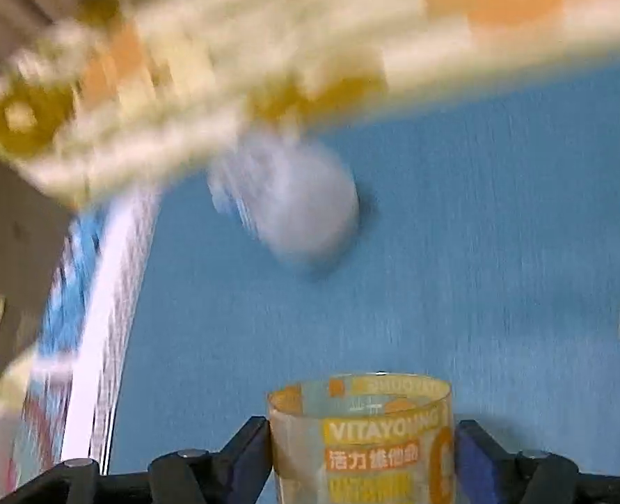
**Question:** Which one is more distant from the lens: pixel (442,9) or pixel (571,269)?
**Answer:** pixel (442,9)

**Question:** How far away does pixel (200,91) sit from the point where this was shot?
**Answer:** 87.2 centimetres

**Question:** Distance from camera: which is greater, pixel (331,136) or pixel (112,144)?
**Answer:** pixel (112,144)

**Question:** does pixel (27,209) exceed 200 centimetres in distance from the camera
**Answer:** nope

